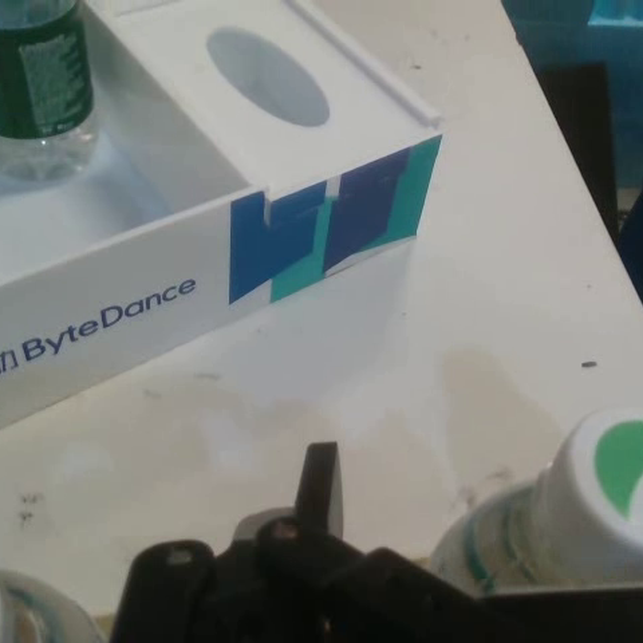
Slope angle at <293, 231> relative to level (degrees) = 88
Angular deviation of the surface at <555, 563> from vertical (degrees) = 2
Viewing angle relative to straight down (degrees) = 40
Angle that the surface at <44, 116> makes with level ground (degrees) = 88
